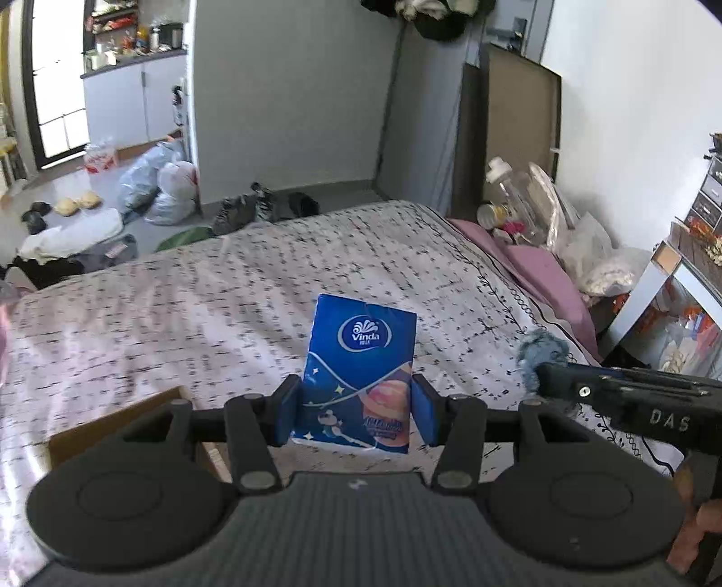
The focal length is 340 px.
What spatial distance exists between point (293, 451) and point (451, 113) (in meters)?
1.302

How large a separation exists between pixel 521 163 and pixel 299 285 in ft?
2.282

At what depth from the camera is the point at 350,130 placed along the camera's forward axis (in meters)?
1.480

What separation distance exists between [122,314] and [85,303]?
87 millimetres

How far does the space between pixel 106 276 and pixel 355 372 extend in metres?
0.530

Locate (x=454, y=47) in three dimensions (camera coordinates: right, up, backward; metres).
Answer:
(0.378, 0.986, -0.987)

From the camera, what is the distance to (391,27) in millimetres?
1151

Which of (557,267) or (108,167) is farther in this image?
(108,167)

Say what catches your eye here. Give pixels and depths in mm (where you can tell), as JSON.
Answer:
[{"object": "brown cardboard box", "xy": [121, 425]}, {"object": "upright blue plastic tissue pack", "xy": [358, 366], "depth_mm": 142}]

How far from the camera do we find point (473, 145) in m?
0.684

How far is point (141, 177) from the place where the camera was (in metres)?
1.270

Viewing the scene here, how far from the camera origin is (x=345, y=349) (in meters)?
0.146

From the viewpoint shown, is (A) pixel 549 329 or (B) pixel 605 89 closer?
(A) pixel 549 329

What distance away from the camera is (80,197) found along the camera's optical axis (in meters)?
1.412

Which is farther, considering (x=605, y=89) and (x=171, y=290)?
(x=605, y=89)

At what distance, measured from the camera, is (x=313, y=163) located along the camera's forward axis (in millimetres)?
1524

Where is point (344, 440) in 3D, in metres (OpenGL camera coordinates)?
(-0.005, -0.055, -0.126)

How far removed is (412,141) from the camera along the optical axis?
55.40 inches
